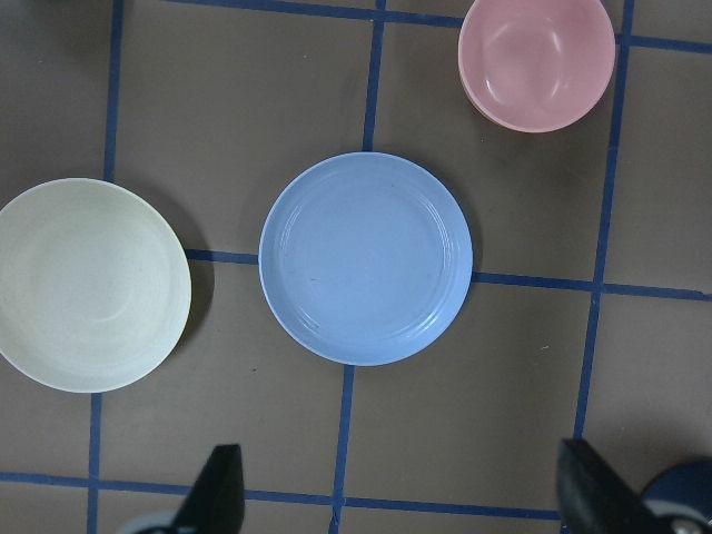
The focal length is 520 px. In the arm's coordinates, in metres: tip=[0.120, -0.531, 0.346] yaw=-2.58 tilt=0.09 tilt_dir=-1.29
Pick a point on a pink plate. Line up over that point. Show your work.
Pink plate: at (537, 58)
Spot straight below the gripper: (362, 318)
Error right in the image ≈ 0.169 m
Error up in the image ≈ 0.244 m
Image right, in the arm's axes = (cos(yaw), sin(yaw)) = (cos(-2.58), sin(-2.58)) = (-0.846, -0.533)
Image up, in the arm's axes = (-sin(yaw), cos(yaw)) = (0.533, -0.846)
Move = error right × image right + error up × image up = 0.169 × (-0.846, -0.533) + 0.244 × (0.533, -0.846) = (-0.013, -0.297) m
Goal = tip + move = (0.120, -0.531) + (-0.013, -0.297) = (0.107, -0.828) m
Distance to move = √((-0.013)² + (-0.297)²) = 0.297 m
Lined up before moving (within 0.02 m)? 0.297 ≥ 0.02, so no
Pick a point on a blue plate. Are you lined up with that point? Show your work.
Blue plate: at (367, 247)
Spot straight below the gripper: (362, 318)
Error right in the image ≈ 0.006 m
Error up in the image ≈ 0.070 m
Image right, in the arm's axes = (cos(yaw), sin(yaw)) = (cos(-2.58), sin(-2.58)) = (-0.846, -0.533)
Image up, in the arm's axes = (-sin(yaw), cos(yaw)) = (0.533, -0.846)
Move = error right × image right + error up × image up = 0.006 × (-0.846, -0.533) + 0.070 × (0.533, -0.846) = (0.032, -0.062) m
Goal = tip + move = (0.120, -0.531) + (0.032, -0.062) = (0.152, -0.593) m
Distance to move = √(0.032² + (-0.062)²) = 0.070 m
Lined up (within 0.02 m)? 0.070 ≥ 0.02, so no
